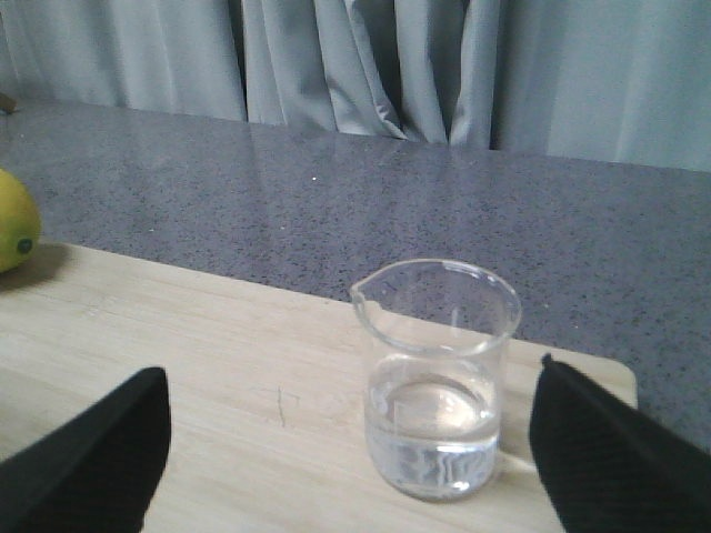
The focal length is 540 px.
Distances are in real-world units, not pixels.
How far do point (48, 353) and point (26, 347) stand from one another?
0.014m

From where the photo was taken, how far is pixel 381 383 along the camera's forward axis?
0.159 meters

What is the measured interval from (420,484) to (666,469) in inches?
4.12

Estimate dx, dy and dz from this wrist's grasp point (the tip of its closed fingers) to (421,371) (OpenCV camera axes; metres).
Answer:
(0.016, 0.000, 0.032)

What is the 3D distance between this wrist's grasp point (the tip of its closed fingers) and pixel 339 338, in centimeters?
12.8

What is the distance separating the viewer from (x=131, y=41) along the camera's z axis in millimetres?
685

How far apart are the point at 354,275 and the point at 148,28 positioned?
1.661ft

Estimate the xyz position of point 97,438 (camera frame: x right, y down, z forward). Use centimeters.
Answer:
(-4.0, 2.8, 8.4)

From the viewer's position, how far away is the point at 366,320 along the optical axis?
0.156m

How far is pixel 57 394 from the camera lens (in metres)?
0.217

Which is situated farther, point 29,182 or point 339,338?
point 29,182

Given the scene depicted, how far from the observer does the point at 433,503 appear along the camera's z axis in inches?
6.66

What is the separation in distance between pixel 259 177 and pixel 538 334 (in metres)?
0.297

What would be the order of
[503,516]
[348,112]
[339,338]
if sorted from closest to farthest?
1. [503,516]
2. [339,338]
3. [348,112]

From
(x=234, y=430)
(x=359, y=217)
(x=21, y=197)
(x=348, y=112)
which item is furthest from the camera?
(x=348, y=112)

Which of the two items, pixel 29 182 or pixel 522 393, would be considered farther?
pixel 29 182

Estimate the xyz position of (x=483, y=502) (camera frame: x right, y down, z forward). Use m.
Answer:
(0.038, 0.076, 0.169)

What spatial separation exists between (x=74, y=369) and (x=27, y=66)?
0.693 meters

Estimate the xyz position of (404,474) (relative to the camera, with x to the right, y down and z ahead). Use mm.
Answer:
(14, 68, 168)

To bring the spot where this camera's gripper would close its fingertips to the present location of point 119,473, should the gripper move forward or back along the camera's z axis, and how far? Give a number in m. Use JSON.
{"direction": "back", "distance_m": 0.028}

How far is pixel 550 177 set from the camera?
46.7 centimetres

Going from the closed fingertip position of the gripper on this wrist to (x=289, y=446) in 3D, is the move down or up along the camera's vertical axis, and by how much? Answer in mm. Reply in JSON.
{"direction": "down", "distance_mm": 35}

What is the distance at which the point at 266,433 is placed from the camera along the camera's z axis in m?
0.196

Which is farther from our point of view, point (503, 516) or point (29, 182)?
point (29, 182)

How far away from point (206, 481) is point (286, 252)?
0.194 m

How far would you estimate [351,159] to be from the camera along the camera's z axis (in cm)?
52.2

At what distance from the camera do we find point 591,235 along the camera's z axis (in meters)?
0.370
